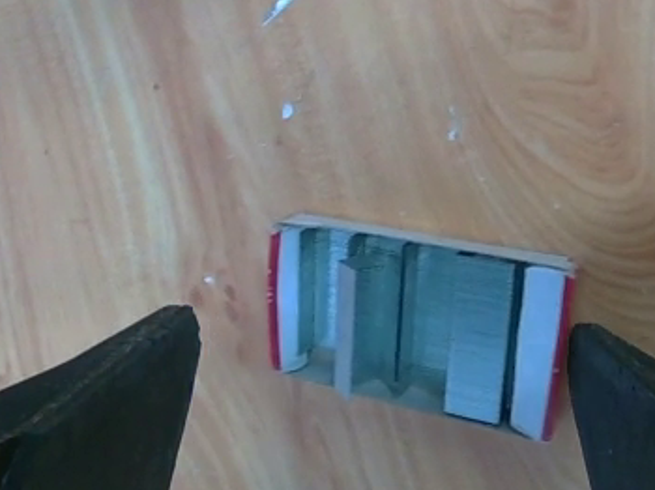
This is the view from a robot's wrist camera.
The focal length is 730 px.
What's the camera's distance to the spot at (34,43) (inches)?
Roughly 7.9 inches.
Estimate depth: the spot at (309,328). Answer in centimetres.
Maybe 17.6 centimetres.
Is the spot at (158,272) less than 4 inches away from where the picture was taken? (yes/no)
no
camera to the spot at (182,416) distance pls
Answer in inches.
Around 5.7 inches.
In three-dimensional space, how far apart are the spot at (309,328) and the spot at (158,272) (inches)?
Approximately 2.0 inches.
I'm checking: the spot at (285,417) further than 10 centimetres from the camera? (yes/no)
yes
